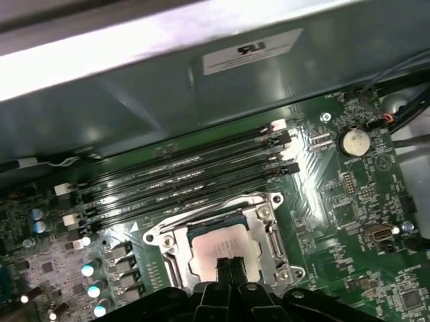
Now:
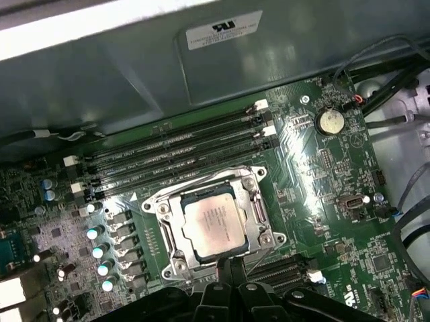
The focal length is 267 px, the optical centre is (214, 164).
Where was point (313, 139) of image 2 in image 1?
[335, 162]
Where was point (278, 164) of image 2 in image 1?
[296, 189]
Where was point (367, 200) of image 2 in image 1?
[397, 231]
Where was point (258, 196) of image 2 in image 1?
[274, 227]
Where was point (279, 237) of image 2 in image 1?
[297, 272]
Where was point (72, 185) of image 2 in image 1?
[64, 217]
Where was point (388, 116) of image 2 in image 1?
[415, 133]
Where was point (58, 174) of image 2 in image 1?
[49, 202]
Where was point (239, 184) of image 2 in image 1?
[253, 213]
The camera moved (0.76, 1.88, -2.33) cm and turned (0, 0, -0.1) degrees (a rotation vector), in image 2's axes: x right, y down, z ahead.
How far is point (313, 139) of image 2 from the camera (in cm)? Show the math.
In image 1: (335, 162)
Lens distortion: small
Corrected for the turn = (335, 162) rotated by (0, 0, 0.1) degrees = (335, 162)
Shift in y = 162 - 139 = 23 px
Pixels from centre = 162 - 164 = -2 px
Depth = (focal length * move down - pixels from centre * move ahead) / shift = (267 * 1.88 - (-2) * (-2.33)) / 23 = (501.96 - 4.66) / 23 = 497.3 / 23 = 21.6 cm
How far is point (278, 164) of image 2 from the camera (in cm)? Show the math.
In image 1: (296, 189)
Lens distortion: small
Corrected for the turn = (296, 189) rotated by (0, 0, 0.1) degrees = (296, 189)
Shift in y = 189 - 164 = 25 px
Pixels from centre = 189 - 164 = 25 px
Depth = (focal length * move down - pixels from centre * move ahead) / shift = (267 * 1.88 - 25 * (-2.33)) / 25 = (501.96 - (-58.25)) / 25 = 560.21 / 25 = 22.4 cm
